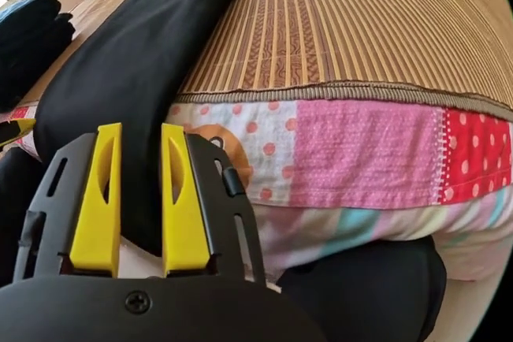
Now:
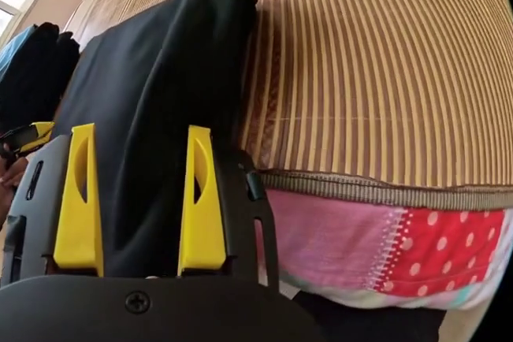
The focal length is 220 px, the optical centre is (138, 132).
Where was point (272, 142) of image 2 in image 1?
[316, 71]
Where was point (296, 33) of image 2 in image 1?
[319, 11]
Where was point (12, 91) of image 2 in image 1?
out of view
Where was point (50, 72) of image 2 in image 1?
[39, 44]
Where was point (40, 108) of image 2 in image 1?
[17, 76]
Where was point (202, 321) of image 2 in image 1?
on the gripper
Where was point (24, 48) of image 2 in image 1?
[22, 11]
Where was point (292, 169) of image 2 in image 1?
[342, 87]
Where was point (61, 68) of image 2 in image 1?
[52, 44]
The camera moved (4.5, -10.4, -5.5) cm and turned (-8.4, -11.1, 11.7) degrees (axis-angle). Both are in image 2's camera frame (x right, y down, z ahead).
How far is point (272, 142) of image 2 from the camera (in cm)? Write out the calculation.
Match in image 1: (316, 71)
Lens distortion: too large to triangulate
Depth: about 15.5 cm
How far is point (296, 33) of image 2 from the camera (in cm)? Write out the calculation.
Match in image 1: (319, 11)
Lens distortion: too large to triangulate
Depth: about 16.8 cm
